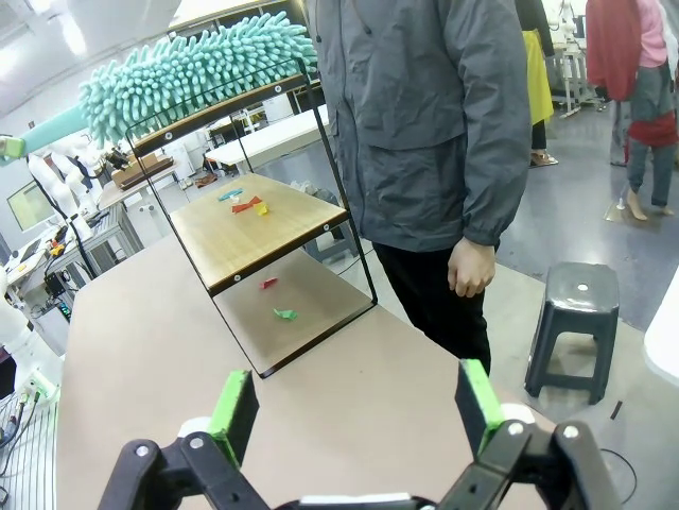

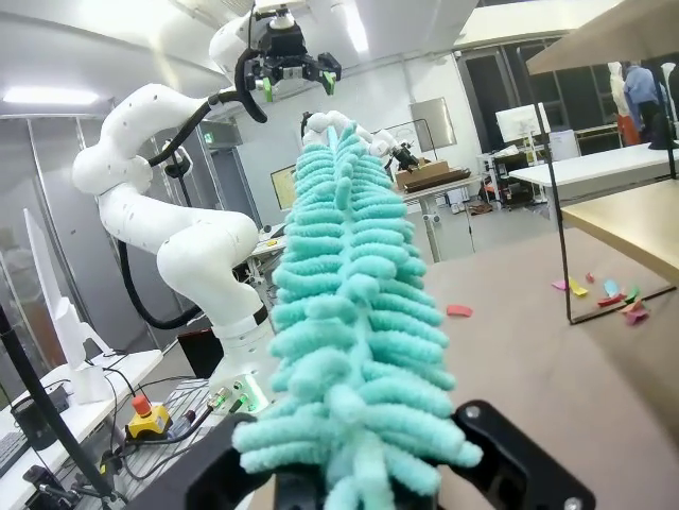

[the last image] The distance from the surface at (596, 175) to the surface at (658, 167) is 0.343 metres.
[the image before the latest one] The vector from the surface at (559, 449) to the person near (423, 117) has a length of 0.565 metres.
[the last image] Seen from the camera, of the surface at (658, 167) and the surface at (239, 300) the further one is the surface at (658, 167).
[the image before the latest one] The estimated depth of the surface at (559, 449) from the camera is 0.084 metres.
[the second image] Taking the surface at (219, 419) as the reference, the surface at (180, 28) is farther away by 1.864 metres.
